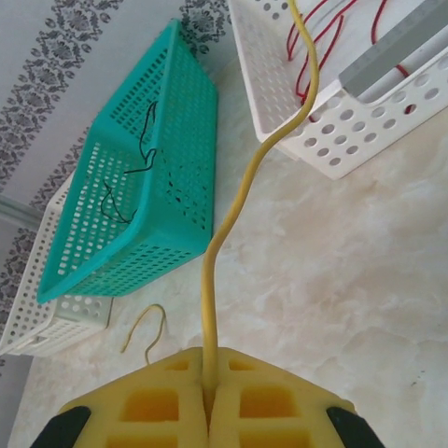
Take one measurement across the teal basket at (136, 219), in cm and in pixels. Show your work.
Physical size: about 33.2 cm
Edges: (114, 295), (190, 55)
Size in pixels = sqrt((190 - 114)^2 + (295 - 55)^2) = 252 px
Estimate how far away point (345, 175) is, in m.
0.291
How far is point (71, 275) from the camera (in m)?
0.388
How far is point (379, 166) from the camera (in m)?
0.270
